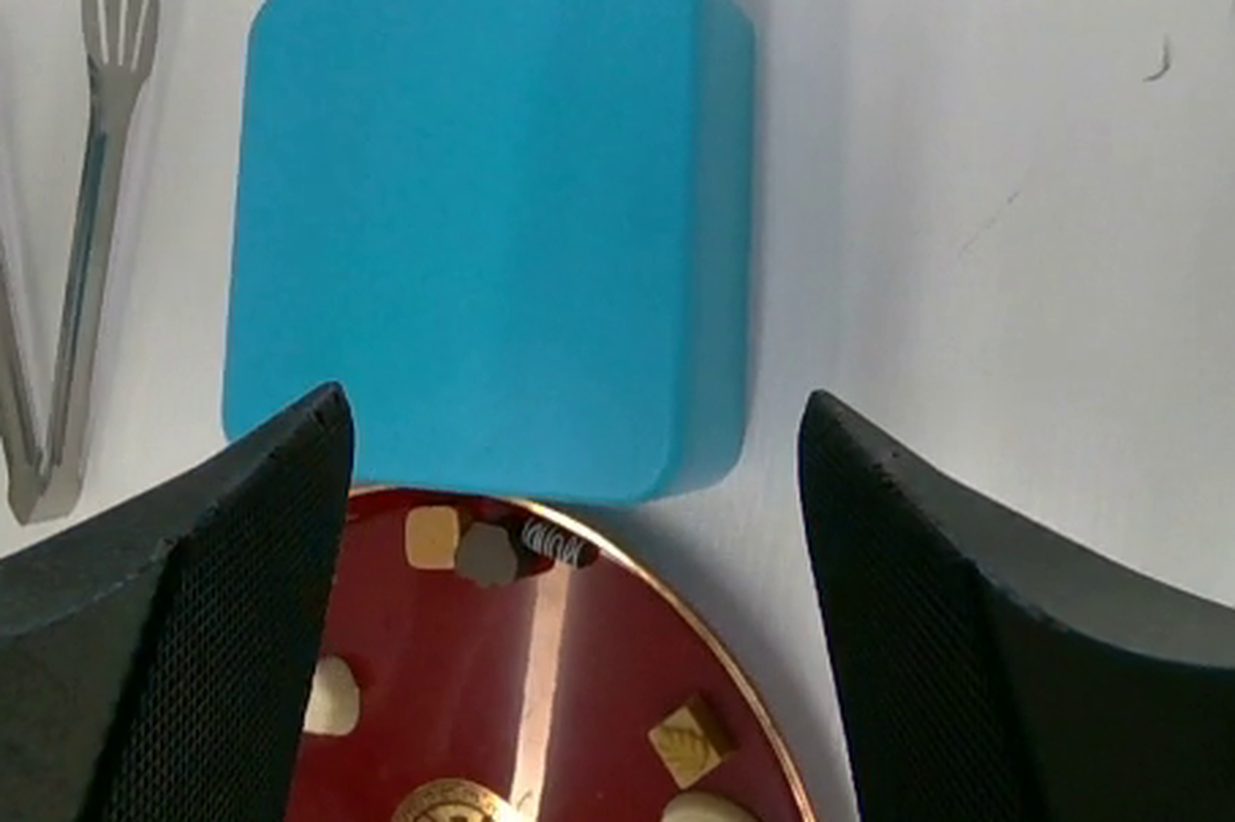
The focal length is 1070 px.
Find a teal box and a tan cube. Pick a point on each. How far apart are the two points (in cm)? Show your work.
Teal box: at (493, 178), depth ≈ 35.3 cm
Tan cube: at (692, 741), depth ≈ 35.9 cm
Offset across the image ≈ 20.1 cm
Depth offset = 35.9 - 35.3 = 0.6 cm
Straight-line distance = sqrt(offset across the image^2 + depth offset^2) = sqrt(20.1^2 + 0.6^2) = 20.1 cm
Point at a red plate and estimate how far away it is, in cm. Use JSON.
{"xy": [499, 758], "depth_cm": 40.1}
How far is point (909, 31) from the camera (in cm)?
36.5
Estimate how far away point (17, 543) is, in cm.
52.7
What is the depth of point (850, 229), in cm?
36.8
